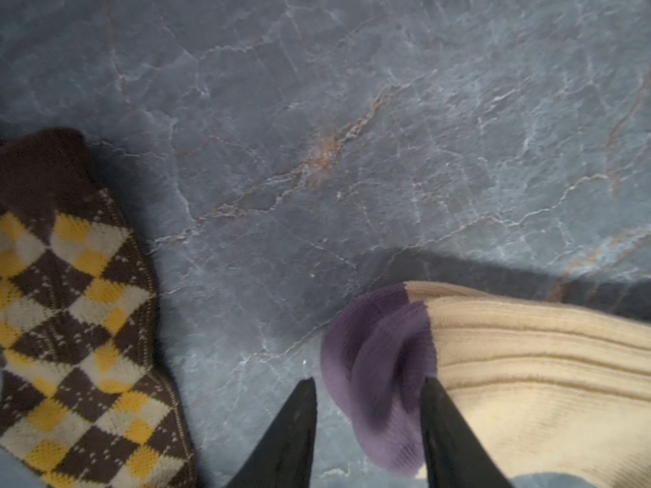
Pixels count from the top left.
For the tan sock at [599, 397] to come in line with the fixed gripper, does it have to move right? Answer in JSON. Answer: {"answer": false}
Does the distance from the fingertips to the dark-brown argyle sock at [88, 415], in a straight line, come to at most 0.06 meters? Answer in JSON. Answer: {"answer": false}
